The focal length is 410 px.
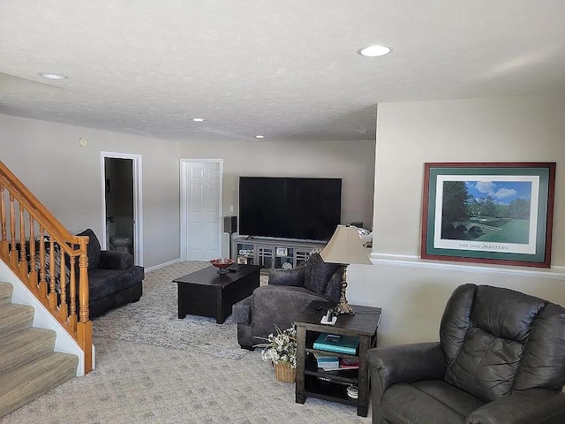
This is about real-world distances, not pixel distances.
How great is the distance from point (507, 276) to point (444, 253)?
1.65 feet

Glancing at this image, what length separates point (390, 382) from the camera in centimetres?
245

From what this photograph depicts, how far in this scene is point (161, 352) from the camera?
3.90 m

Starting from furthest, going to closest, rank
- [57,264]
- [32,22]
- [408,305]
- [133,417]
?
[57,264] > [408,305] > [133,417] > [32,22]

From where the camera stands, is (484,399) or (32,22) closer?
(32,22)

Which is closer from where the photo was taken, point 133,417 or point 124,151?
point 133,417

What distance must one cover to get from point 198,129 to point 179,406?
370cm

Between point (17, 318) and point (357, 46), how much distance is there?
337 centimetres

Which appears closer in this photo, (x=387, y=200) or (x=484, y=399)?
(x=484, y=399)

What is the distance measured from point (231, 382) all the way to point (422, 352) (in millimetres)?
1594

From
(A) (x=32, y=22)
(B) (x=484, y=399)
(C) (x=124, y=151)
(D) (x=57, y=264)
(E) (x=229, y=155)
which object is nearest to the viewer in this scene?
(A) (x=32, y=22)

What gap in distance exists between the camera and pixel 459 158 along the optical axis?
3.47m

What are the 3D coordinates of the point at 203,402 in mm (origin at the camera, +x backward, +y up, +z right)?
(-3068, -1421, -590)

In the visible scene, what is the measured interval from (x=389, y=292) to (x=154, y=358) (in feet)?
7.30

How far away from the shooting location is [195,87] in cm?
301

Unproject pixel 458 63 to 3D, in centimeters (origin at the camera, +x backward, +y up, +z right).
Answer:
(-235, 85, 101)

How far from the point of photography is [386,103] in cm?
359

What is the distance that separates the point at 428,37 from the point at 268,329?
9.34 feet

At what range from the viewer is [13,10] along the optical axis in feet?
5.58

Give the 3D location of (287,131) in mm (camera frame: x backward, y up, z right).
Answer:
(-5680, 1117, 67)

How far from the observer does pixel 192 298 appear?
473 centimetres

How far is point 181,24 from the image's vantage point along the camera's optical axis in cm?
183

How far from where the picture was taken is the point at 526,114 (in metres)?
3.29
